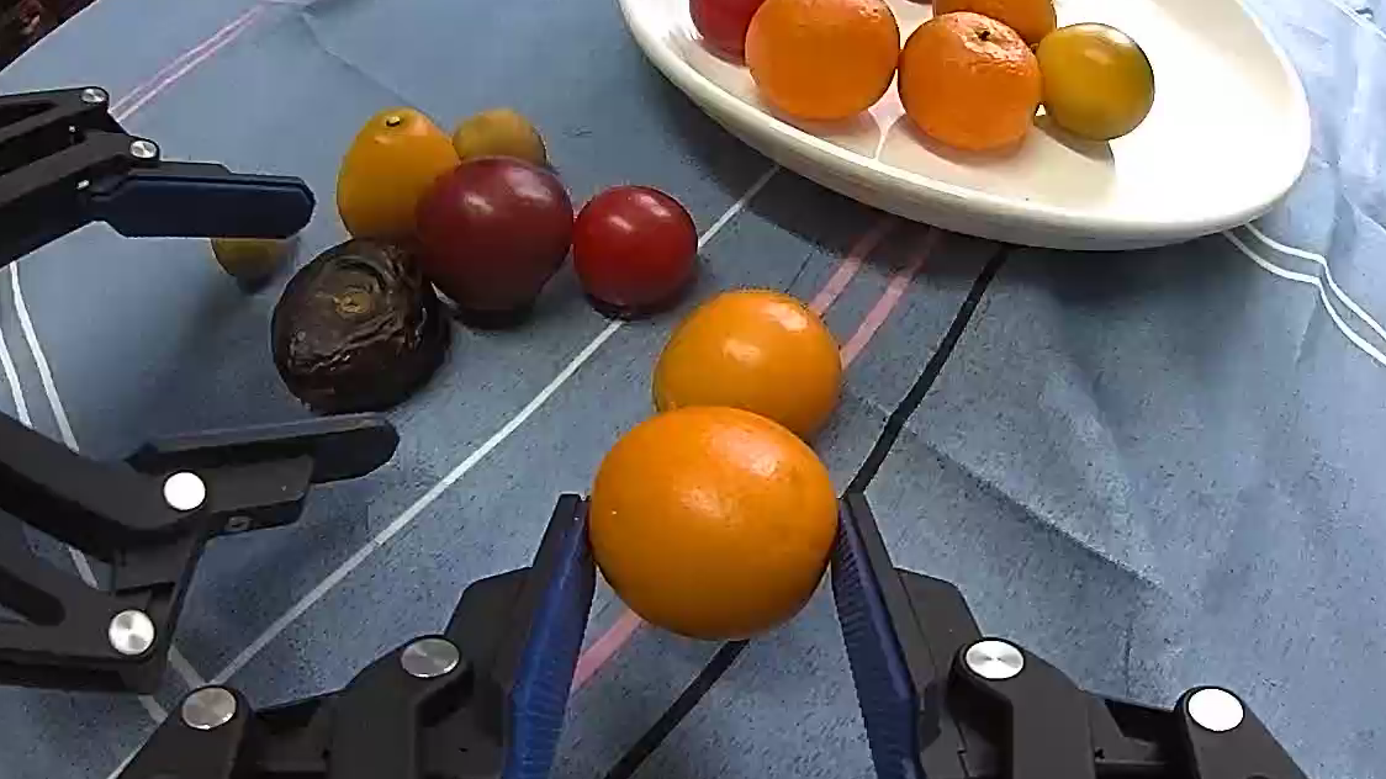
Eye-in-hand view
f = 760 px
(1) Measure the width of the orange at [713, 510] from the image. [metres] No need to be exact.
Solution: About 0.04 m across.
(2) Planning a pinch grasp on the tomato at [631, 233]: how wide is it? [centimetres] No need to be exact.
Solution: Approximately 3 cm.
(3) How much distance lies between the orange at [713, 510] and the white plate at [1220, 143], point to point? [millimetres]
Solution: They're about 226 mm apart.
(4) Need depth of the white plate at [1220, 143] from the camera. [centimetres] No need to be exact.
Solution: Estimated at 22 cm.
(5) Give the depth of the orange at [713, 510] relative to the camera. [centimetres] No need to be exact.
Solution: 10 cm from the camera.
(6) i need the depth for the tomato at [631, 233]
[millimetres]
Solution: Roughly 177 mm from the viewpoint.
